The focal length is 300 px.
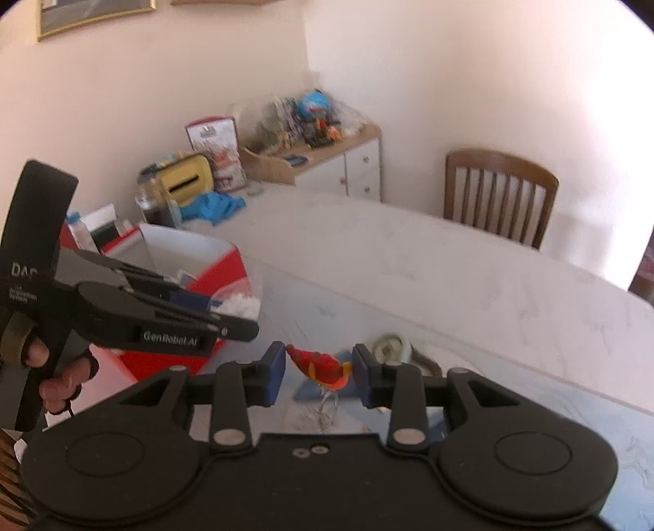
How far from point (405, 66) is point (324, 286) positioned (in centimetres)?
102.9

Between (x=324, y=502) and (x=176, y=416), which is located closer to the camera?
(x=324, y=502)

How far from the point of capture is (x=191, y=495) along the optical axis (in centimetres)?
3.9

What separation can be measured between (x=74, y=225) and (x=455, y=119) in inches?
50.21

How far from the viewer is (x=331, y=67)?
1125 millimetres

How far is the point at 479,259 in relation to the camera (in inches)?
19.04

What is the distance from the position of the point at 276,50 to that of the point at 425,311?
3.969 ft

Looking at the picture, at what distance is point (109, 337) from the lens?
12.0cm

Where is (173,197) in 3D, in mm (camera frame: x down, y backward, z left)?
(-218, -723, 395)

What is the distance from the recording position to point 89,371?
16.2 cm

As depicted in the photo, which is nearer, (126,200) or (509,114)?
(126,200)

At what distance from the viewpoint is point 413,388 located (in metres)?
0.078

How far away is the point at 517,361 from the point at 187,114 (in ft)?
3.545

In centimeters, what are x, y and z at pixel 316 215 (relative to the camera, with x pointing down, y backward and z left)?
(-14.1, -66.6, 1.2)

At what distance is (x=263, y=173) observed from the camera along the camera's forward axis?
88.1 cm

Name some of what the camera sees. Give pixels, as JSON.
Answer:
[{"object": "clear ring", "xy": [329, 406]}]

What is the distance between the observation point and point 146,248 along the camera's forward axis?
20.65 inches

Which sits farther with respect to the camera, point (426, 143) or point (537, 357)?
point (426, 143)
